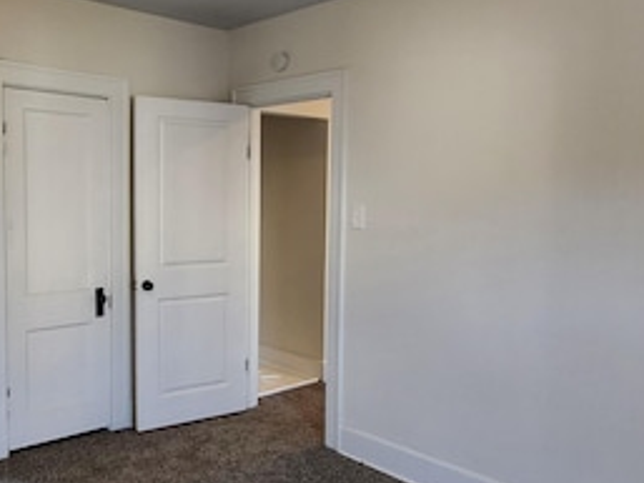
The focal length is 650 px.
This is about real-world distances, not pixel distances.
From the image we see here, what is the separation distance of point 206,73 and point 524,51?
7.03 ft

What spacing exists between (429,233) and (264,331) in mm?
2878

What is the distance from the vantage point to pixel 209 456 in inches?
142

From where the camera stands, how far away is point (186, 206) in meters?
4.06

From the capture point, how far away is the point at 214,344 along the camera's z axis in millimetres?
4249

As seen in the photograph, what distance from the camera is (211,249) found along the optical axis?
4185 mm

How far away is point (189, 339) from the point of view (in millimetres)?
4127

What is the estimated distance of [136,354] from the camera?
155 inches

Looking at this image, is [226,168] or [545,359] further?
[226,168]

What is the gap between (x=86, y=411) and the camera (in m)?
3.79

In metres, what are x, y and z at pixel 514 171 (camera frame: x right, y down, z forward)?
(0.83, -0.32, 2.99)

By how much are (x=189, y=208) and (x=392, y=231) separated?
4.45 ft

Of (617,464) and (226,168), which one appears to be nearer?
(617,464)

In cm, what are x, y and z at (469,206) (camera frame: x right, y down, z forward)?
(67, -17, 316)

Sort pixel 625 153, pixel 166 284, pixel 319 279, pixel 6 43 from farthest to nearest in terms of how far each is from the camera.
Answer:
pixel 319 279
pixel 166 284
pixel 6 43
pixel 625 153

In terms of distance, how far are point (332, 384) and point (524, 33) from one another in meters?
2.12

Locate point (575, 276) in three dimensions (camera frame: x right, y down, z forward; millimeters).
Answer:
(1026, 140, 2841)

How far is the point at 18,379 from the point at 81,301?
1.79ft

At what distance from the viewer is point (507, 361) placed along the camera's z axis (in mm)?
3056

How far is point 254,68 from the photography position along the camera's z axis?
13.8ft

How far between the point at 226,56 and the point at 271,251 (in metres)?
1.97

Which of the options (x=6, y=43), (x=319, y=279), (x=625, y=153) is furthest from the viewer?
(x=319, y=279)

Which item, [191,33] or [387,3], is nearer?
[387,3]
